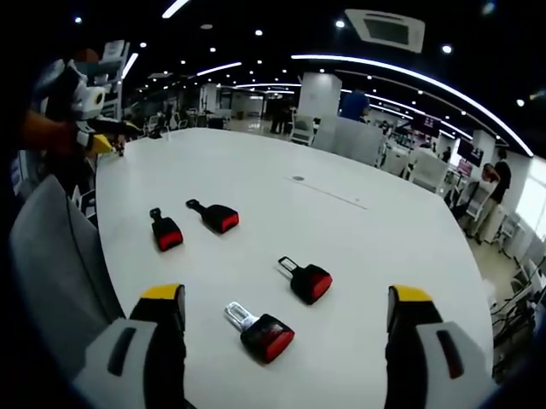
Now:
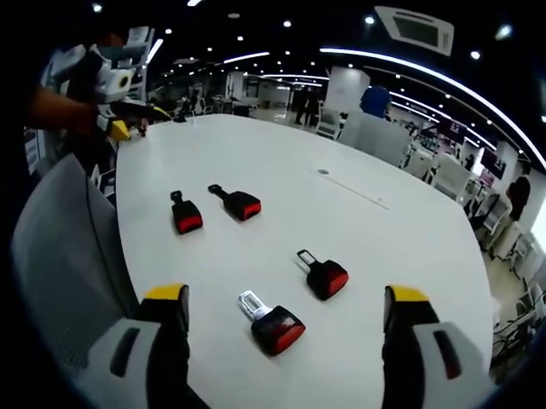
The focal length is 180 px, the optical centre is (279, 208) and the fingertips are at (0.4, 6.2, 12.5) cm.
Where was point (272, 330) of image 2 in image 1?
[260, 338]
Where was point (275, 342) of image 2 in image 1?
[266, 350]
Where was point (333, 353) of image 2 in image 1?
[326, 355]
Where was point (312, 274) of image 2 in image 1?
[295, 280]
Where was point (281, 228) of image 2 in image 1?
[260, 238]
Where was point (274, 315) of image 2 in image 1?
[261, 323]
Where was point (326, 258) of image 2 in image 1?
[307, 263]
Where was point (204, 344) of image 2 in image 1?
[196, 357]
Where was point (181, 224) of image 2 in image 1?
[162, 241]
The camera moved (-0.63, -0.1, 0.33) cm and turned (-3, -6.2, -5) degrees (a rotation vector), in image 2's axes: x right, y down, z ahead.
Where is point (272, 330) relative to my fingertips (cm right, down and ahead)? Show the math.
Same point in image 1: (260, 338)
Lens distortion: too large to triangulate
Depth by eye ≈ 16.0 cm
Right of the camera ≈ -0.8 cm
Down from the camera ≈ 13.0 cm
From the fingertips = (right, down, depth) − fingertips = (-0.8, 13.0, 16.0) − (0.4, 6.2, 12.5) = (-1.2, 6.8, 3.5) cm
Would closing now pinch that exact spot? no
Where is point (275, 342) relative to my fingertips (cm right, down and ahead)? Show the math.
Same point in image 1: (266, 350)
Lens distortion: too large to triangulate
Depth by eye ≈ 14.9 cm
Right of the camera ≈ -0.4 cm
Down from the camera ≈ 14.0 cm
From the fingertips = (right, down, depth) − fingertips = (-0.4, 14.0, 14.9) − (0.4, 6.2, 12.5) = (-0.8, 7.8, 2.4) cm
Would closing now pinch that exact spot? no
